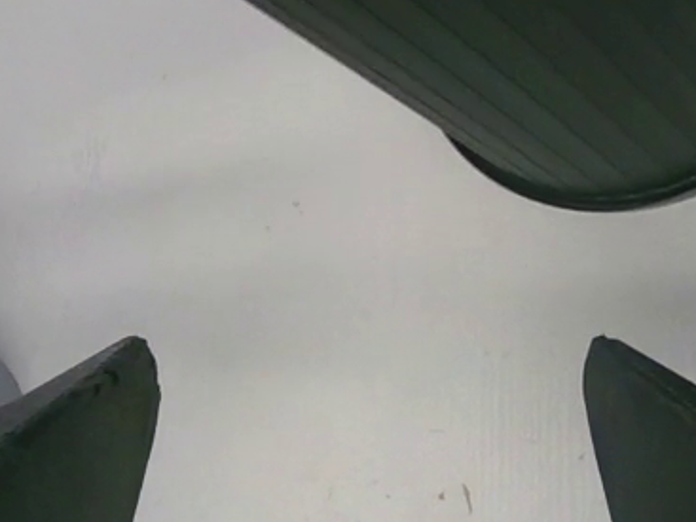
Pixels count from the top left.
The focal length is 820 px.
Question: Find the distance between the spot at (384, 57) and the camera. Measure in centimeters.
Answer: ~25.5 cm

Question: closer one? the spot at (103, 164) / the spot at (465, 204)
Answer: the spot at (465, 204)

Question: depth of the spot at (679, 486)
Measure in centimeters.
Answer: ~10.1 cm

